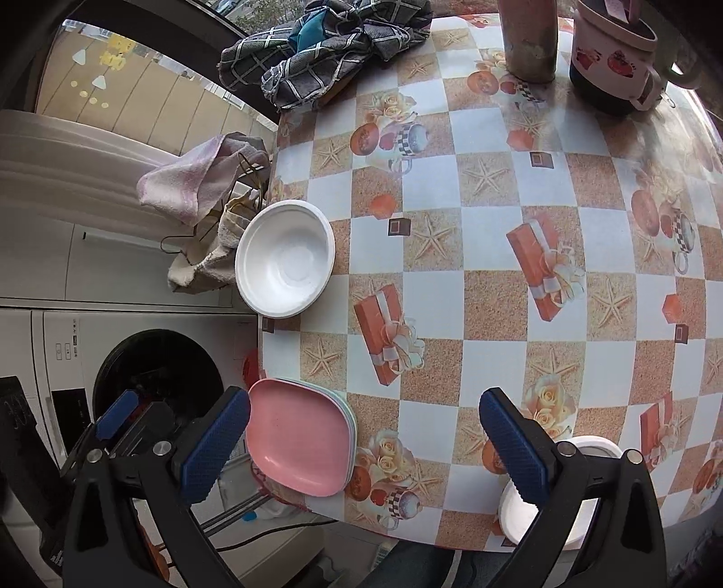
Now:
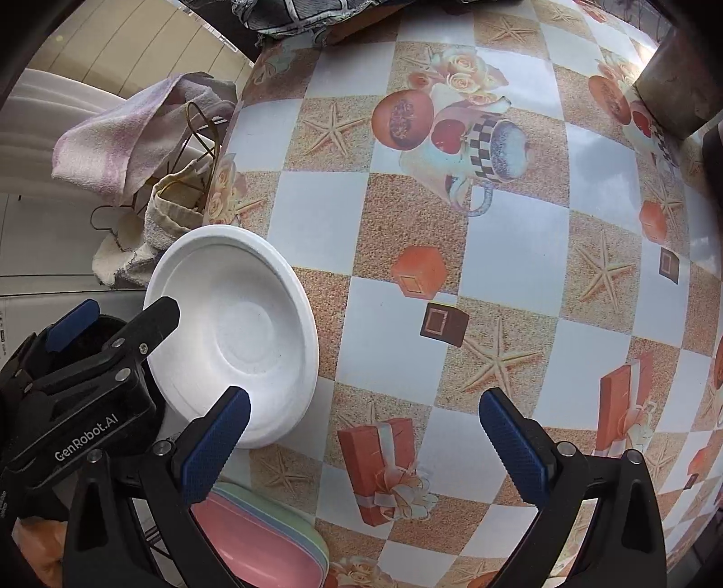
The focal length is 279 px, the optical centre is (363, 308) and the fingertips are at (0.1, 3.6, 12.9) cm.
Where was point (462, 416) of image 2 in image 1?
[421, 274]
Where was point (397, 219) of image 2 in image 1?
[368, 186]
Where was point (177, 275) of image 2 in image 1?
[255, 238]
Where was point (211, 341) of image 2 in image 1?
[276, 273]
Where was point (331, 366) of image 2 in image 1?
[346, 266]
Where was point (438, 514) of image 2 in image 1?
[429, 359]
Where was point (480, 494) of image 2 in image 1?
[451, 332]
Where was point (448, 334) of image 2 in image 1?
[402, 231]
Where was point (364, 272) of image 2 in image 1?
[356, 215]
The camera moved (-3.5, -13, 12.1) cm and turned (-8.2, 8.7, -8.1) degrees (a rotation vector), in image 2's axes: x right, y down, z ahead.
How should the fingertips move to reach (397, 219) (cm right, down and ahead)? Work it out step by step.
Match in image 1: (368, 186)
Lens distortion: too large to triangulate
Depth: about 15.3 cm
Right of the camera: about 1.9 cm
Down from the camera: about -5.1 cm
From the fingertips = (right, down, depth) - fingertips = (1.9, -5.1, 15.3) - (0.1, 3.6, 12.9) = (1.8, -8.7, 2.4) cm
Between the fingers? no
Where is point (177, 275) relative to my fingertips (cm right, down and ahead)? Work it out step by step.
Match in image 1: (255, 238)
Lens distortion: too large to triangulate
Depth: about 14.8 cm
Right of the camera: about -11.8 cm
Down from the camera: about -2.1 cm
From the fingertips = (right, down, depth) - fingertips = (-11.8, -2.1, 14.8) - (0.1, 3.6, 12.9) = (-11.9, -5.7, 1.9) cm
Between the fingers? no
